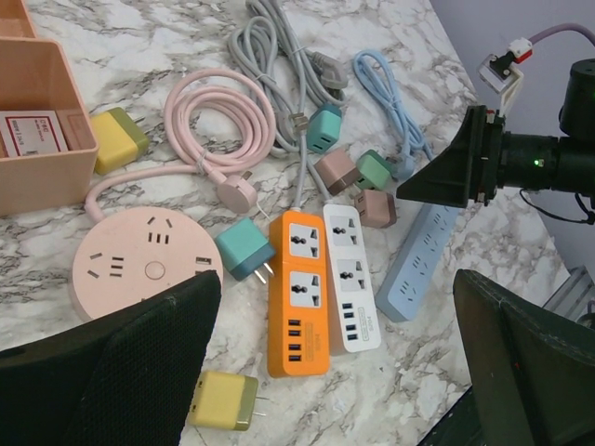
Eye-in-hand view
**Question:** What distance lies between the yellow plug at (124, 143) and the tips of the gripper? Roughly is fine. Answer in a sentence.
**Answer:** The yellow plug at (124, 143) sits 28 cm from the gripper's fingertips.

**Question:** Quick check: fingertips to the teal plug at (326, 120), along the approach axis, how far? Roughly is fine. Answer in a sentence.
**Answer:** The axial distance from the jaws to the teal plug at (326, 120) is 32 cm.

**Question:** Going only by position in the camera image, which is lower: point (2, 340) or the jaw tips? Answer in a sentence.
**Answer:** Point (2, 340) is lower in the camera image.

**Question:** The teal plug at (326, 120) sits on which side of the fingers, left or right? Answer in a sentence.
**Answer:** For alignment with the teal plug at (326, 120), the direction of travel is left.

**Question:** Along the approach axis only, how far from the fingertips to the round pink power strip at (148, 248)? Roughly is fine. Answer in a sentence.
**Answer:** In the pointing direction, the distance still to close between the jaws and the round pink power strip at (148, 248) is 11 cm.

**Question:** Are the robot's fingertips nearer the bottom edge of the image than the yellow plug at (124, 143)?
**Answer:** Yes.

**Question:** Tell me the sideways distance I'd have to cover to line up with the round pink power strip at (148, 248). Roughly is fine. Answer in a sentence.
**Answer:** Laterally, the round pink power strip at (148, 248) lies away from the gripper tips by 16 cm left.

